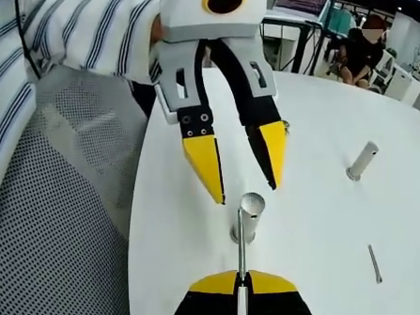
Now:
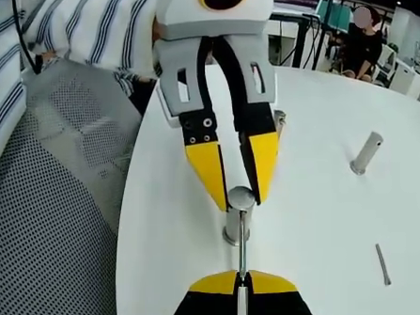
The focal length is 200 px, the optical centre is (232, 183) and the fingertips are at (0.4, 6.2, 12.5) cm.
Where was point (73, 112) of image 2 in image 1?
[80, 112]
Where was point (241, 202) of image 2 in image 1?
[251, 208]
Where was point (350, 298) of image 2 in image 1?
[345, 296]
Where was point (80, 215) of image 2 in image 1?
[87, 214]
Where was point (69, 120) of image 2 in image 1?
[76, 121]
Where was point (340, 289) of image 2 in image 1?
[335, 287]
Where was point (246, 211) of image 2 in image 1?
[256, 216]
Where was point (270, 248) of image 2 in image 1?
[270, 250]
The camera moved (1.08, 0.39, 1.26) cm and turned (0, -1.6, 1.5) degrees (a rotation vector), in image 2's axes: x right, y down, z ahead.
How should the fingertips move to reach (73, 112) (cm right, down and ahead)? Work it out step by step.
In image 1: (80, 112)
Lens distortion: too large to triangulate
Depth ≈ 17.2 cm
Right of the camera ≈ -19.2 cm
Down from the camera ≈ -8.6 cm
Offset = (right, down, depth) − fingertips = (-19.2, -8.6, 17.2) − (0.4, 6.2, 12.5) = (-19.6, -14.8, 4.7) cm
Would the fingertips close on that exact spot? no
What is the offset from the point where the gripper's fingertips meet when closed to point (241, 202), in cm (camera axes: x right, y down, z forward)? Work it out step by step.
In image 1: (251, 208)
Lens distortion: too large to triangulate
Depth ≈ 13.3 cm
Right of the camera = (x − centre x) × depth ÷ focal length = (241 − 232) × 13.3 ÷ 200 = 0.6 cm
Down from the camera = (y − centre y) × depth ÷ focal length = (202 − 183) × 13.3 ÷ 200 = 1.3 cm
Offset = (right, down, depth) − fingertips = (0.6, 1.3, 13.3) − (0.4, 6.2, 12.5) = (0.2, -4.9, 0.8) cm
Would the fingertips close on that exact spot? no
